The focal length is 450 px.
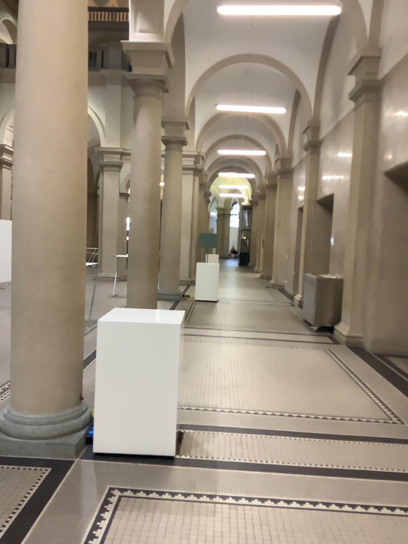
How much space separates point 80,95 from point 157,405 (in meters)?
2.33

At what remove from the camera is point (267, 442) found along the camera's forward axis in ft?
11.8

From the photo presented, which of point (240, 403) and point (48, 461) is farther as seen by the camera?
point (240, 403)

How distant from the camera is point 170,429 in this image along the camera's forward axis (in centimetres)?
323

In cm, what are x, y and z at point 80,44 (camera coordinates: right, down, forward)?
(-88, -160, 325)

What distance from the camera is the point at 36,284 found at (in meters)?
3.26

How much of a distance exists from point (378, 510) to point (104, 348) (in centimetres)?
206

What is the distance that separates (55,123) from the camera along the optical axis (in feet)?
10.6

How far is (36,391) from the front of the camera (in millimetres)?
3322

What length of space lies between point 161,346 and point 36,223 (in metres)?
1.26

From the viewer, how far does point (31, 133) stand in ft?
10.5

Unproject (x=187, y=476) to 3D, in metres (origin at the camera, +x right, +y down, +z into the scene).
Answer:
(-0.11, 1.41, 3.02)

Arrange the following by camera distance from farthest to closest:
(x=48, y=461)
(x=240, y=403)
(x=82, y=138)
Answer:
(x=240, y=403)
(x=82, y=138)
(x=48, y=461)

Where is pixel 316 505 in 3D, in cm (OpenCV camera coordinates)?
(70, 147, 277)

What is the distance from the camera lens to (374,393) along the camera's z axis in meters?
4.82

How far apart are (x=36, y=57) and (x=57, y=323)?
6.21 feet

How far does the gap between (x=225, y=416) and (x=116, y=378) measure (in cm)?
128

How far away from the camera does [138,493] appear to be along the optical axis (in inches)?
110

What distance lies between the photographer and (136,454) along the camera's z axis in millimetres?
3250

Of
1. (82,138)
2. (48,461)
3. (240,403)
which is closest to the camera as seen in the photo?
(48,461)

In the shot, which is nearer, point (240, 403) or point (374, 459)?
point (374, 459)

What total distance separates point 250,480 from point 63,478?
1229 mm
